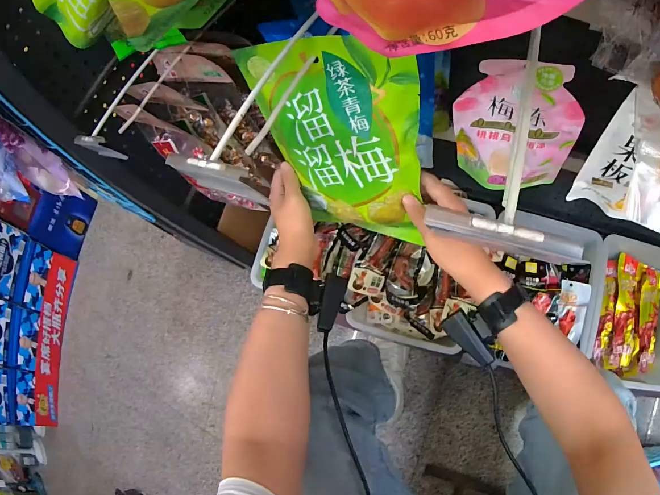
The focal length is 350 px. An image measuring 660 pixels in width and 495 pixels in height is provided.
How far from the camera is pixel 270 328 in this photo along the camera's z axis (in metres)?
0.355

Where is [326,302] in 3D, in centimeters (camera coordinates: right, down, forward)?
(-0.6, 6.4, 41.7)

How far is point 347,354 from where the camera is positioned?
1.822 feet

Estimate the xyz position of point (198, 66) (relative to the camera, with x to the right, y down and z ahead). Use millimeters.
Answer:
(-174, -210, 366)

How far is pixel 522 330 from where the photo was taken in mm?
294

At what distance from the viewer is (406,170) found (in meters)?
0.340

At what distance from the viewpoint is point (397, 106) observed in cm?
28.9

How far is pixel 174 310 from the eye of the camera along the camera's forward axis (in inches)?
41.35

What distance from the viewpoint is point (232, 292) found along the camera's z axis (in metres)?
1.024

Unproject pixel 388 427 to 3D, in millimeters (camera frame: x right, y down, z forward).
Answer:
(119, 446, 781)

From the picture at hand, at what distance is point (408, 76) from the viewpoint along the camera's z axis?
0.854ft

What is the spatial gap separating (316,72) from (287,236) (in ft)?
0.616

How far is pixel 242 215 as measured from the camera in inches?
27.84
